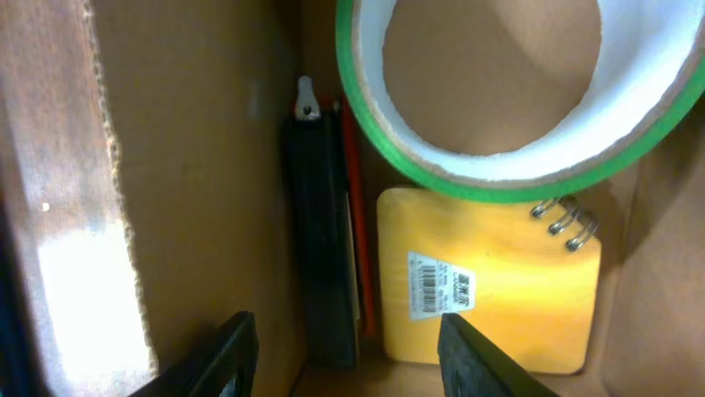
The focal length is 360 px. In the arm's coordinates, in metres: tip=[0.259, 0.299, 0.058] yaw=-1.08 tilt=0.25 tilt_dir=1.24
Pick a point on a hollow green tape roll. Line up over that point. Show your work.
Hollow green tape roll: at (659, 77)
Spot straight below the gripper: (372, 251)
Error right in the picture ~ 0.073 m
Error up in the picture ~ 0.064 m
Picture right, in the arm's axes = (cos(yaw), sin(yaw)) = (cos(-1.08), sin(-1.08)) = (0.471, -0.882)
Picture up, in the arm's axes = (-sin(yaw), cos(yaw)) = (0.882, 0.471)
Move = error right * picture right + error up * picture up = 0.073 * (0.471, -0.882) + 0.064 * (0.882, 0.471) = (0.091, -0.034) m
New position = tip + move = (0.259, 0.299) + (0.091, -0.034) = (0.350, 0.265) m
Length of the move = sqrt(0.091**2 + (-0.034)**2) = 0.097 m
Lined up already (within 0.02 m)? 0.097 >= 0.02, so no
